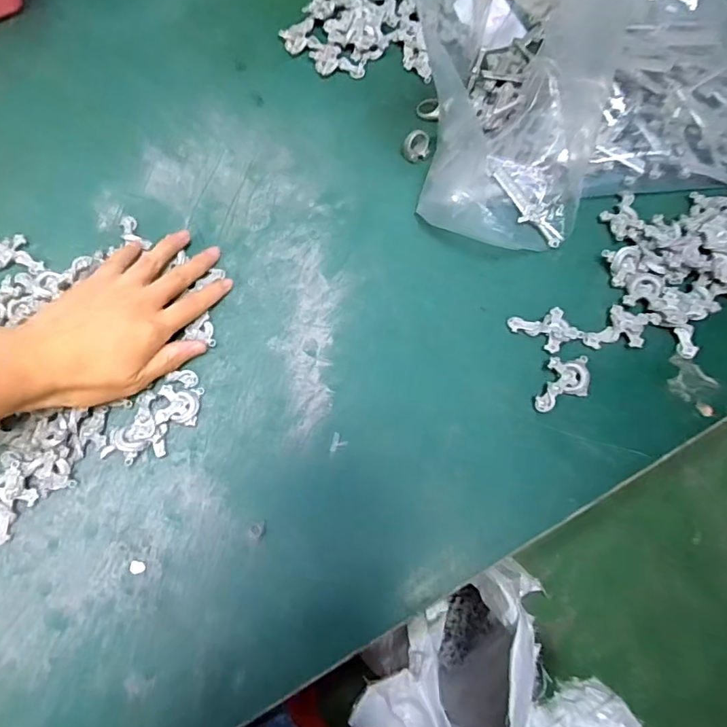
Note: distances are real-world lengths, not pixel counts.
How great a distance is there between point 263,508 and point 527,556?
2.745 ft

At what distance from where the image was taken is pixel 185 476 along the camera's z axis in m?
0.35

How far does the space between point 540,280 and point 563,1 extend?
29.0 cm

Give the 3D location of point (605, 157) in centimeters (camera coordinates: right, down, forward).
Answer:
(19.0, -16.2, 42.9)

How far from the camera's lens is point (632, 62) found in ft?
1.47

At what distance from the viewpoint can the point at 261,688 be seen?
304mm

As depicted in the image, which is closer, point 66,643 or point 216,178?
point 66,643

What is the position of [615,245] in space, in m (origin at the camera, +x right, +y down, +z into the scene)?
(0.194, -0.091, 0.419)

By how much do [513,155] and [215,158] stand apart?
9.76 inches

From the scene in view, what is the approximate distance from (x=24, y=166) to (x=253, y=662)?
42.8 centimetres

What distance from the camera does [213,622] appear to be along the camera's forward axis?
1.041 feet

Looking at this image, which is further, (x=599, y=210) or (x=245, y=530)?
(x=599, y=210)

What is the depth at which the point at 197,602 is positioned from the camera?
0.32 metres

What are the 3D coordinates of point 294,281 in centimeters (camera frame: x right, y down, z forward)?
(-5.3, -6.2, 40.2)

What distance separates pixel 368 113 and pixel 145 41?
0.22m

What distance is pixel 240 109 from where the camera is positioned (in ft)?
1.51

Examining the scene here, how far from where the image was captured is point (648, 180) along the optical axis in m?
0.44

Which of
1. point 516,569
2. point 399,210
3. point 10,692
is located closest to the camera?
point 10,692

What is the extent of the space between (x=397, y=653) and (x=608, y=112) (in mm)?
687

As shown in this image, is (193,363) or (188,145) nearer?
(193,363)

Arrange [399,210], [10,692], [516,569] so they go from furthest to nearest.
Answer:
[516,569] > [399,210] > [10,692]

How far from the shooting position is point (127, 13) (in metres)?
0.49

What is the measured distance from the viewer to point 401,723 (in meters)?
0.63
